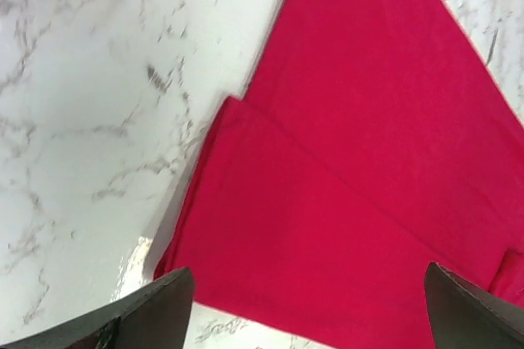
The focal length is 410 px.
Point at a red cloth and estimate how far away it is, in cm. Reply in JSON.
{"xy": [373, 157], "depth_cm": 33.7}
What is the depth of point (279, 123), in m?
0.276
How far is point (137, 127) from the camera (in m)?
0.222
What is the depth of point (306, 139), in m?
0.292
